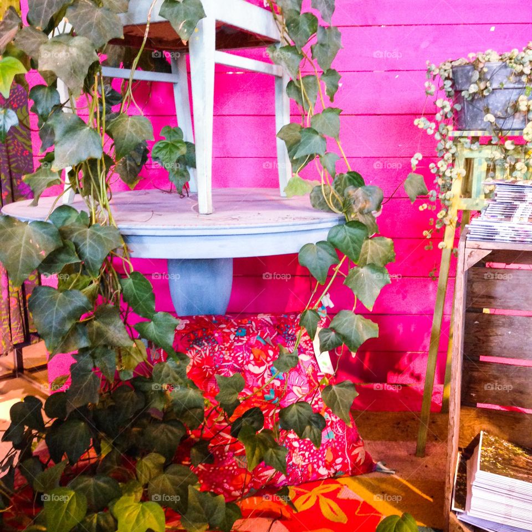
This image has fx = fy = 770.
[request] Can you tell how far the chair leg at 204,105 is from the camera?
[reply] roughly 1.56 m
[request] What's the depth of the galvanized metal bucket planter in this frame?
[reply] roughly 1.85 m
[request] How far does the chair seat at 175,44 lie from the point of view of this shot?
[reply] roughly 1.92 m
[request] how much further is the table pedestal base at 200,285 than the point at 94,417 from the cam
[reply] roughly 0.32 m
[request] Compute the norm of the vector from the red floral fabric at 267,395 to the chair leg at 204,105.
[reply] roughly 0.74 m
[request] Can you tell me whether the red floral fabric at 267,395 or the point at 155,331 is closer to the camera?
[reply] the point at 155,331
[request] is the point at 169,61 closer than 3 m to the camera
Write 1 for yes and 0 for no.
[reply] 1
